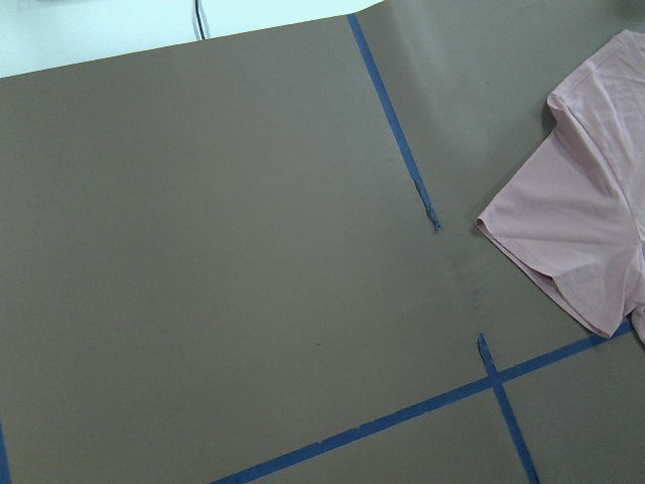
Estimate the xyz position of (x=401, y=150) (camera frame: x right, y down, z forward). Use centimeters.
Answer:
(7.9, -9.5, 47.3)

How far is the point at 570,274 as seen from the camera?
0.463 m

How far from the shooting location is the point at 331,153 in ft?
1.510

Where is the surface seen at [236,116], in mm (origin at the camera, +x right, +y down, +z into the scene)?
(-84, -125, 456)

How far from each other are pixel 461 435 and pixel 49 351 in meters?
0.351

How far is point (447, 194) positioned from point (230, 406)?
28.5 cm

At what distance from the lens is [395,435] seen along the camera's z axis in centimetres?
39.9

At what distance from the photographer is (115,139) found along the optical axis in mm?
431

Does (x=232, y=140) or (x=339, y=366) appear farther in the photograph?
(x=232, y=140)

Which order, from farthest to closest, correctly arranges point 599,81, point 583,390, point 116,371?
point 599,81 → point 583,390 → point 116,371

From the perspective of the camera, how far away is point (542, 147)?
19.65 inches

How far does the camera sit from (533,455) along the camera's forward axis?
1.349ft

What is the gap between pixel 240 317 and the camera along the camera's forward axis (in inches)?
15.99

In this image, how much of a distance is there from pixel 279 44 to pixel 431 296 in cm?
29.8

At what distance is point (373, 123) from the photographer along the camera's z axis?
0.476 meters

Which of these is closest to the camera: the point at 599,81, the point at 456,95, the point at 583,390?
the point at 583,390

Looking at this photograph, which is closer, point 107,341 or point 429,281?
point 107,341

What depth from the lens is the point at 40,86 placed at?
0.434m

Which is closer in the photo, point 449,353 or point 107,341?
point 107,341

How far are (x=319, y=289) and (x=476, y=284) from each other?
0.150 meters

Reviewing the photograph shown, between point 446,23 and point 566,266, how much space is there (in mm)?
294

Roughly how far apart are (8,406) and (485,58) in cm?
56.1

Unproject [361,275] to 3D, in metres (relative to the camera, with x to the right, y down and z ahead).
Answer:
(0.035, 0.029, 0.432)
